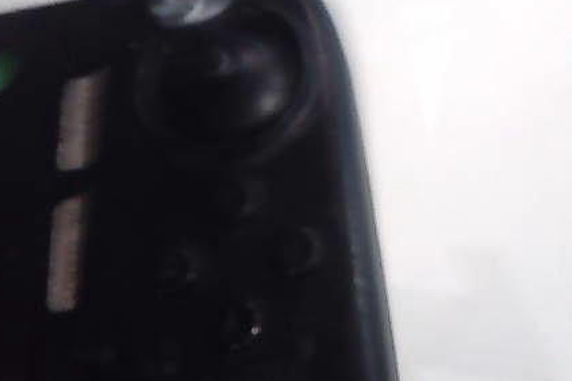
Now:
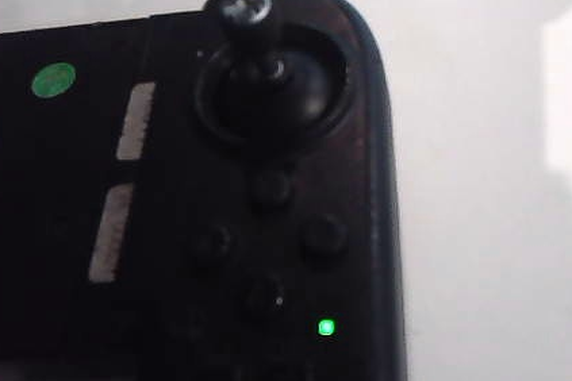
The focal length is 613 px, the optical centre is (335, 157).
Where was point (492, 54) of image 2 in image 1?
out of view
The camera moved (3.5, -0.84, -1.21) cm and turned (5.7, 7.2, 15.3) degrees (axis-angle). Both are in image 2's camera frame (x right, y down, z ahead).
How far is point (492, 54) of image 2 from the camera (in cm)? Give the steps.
Same point in image 1: out of view, so can't triangulate
Depth ≈ 15.7 cm
